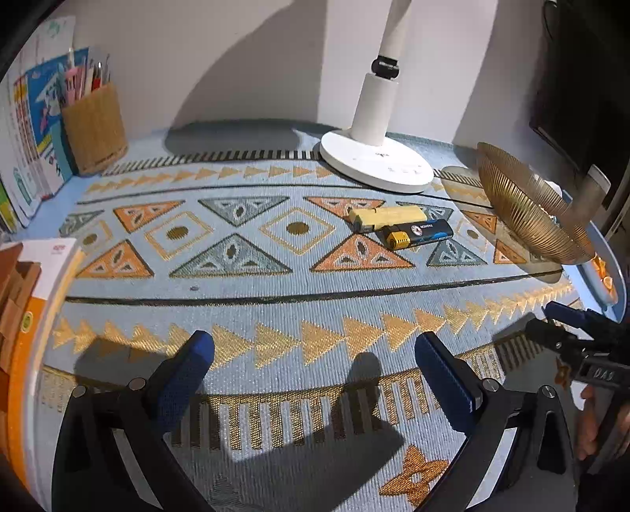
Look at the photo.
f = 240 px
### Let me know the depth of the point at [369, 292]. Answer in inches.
about 6 inches

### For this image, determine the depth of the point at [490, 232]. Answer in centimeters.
about 25 centimeters

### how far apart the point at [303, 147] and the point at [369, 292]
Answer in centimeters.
about 23 centimeters

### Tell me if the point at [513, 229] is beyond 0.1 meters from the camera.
yep

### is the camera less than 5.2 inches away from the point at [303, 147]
nope

